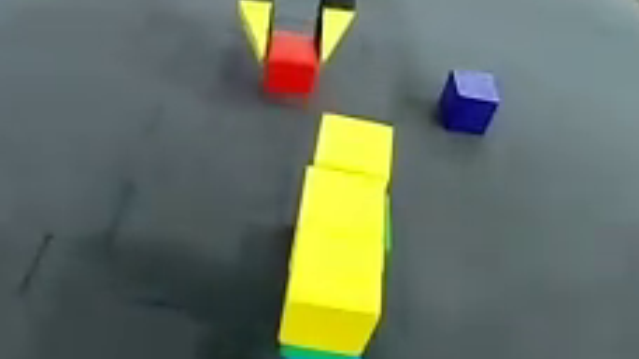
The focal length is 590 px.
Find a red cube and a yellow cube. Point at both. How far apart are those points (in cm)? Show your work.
Red cube: at (287, 77), depth: about 36.6 cm
Yellow cube: at (351, 141), depth: about 24.1 cm
Gap across the image: about 5.6 cm
Depth gap = 36.6 - 24.1 = 12.5 cm
Distance = sqrt(gap across the image^2 + depth gap^2) = sqrt(5.6^2 + 12.5^2) = 13.7 cm
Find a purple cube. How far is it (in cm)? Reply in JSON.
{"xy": [469, 99], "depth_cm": 36.5}
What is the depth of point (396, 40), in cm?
45.2
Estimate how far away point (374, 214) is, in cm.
21.5
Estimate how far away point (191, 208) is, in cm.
32.1
